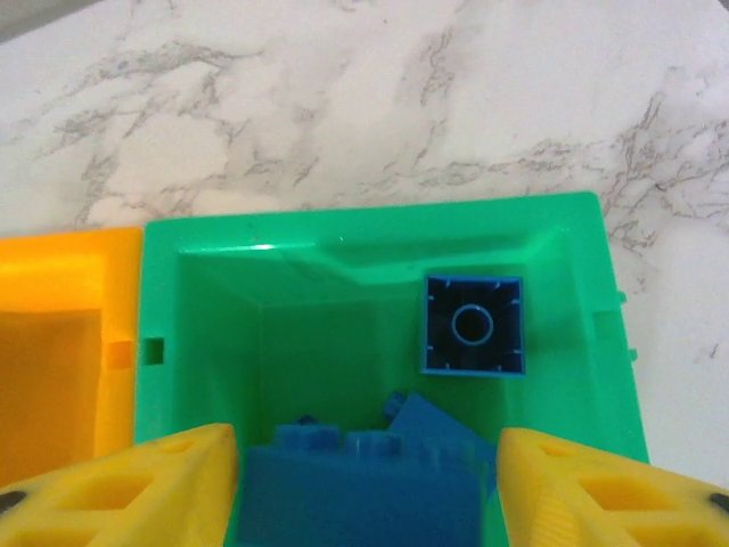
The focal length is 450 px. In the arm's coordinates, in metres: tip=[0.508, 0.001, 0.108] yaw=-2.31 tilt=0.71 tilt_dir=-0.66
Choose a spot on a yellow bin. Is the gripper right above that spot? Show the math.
Yellow bin: pixel (70, 285)
Spot straight below the gripper: (382, 429)
Error right in the picture ≈ -0.096 m
Error up in the picture ≈ 0.044 m
Picture right, in the arm's axes = (cos(yaw), sin(yaw)) = (cos(-2.31), sin(-2.31)) = (-0.674, -0.739)
Picture up, in the arm's axes = (-sin(yaw), cos(yaw)) = (0.739, -0.674)
Move = error right * picture right + error up * picture up = -0.096 * (-0.674, -0.739) + 0.044 * (0.739, -0.674) = (0.097, 0.041) m
Goal = tip + move = (0.508, 0.001) + (0.097, 0.041) = (0.605, 0.042) m
Distance to move = sqrt(0.097^2 + 0.041^2) = 0.105 m
Lined up (within 0.02 m)? 0.105 >= 0.02, so no
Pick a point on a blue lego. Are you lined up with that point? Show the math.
Blue lego: pixel (474, 313)
Spot straight below the gripper: (382, 429)
Error right in the picture ≈ 0.031 m
Error up in the picture ≈ 0.038 m
Picture right, in the arm's axes = (cos(yaw), sin(yaw)) = (cos(-2.31), sin(-2.31)) = (-0.674, -0.739)
Picture up, in the arm's axes = (-sin(yaw), cos(yaw)) = (0.739, -0.674)
Move = error right * picture right + error up * picture up = 0.031 * (-0.674, -0.739) + 0.038 * (0.739, -0.674) = (0.007, -0.049) m
Goal = tip + move = (0.508, 0.001) + (0.007, -0.049) = (0.515, -0.048) m
Distance to move = sqrt(0.007^2 + (-0.049)^2) = 0.049 m
Lined up (within 0.02 m)? 0.049 >= 0.02, so no
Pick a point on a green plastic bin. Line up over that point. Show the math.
Green plastic bin: pixel (279, 318)
Spot straight below the gripper: (382, 429)
Error right in the picture ≈ -0.043 m
Error up in the picture ≈ 0.044 m
Picture right, in the arm's axes = (cos(yaw), sin(yaw)) = (cos(-2.31), sin(-2.31)) = (-0.674, -0.739)
Picture up, in the arm's axes = (-sin(yaw), cos(yaw)) = (0.739, -0.674)
Move = error right * picture right + error up * picture up = -0.043 * (-0.674, -0.739) + 0.044 * (0.739, -0.674) = (0.061, 0.002) m
Goal = tip + move = (0.508, 0.001) + (0.061, 0.002) = (0.569, 0.003) m
Distance to move = sqrt(0.061^2 + 0.002^2) = 0.061 m
Lined up before moving (within 0.02 m)? 0.061 >= 0.02, so no
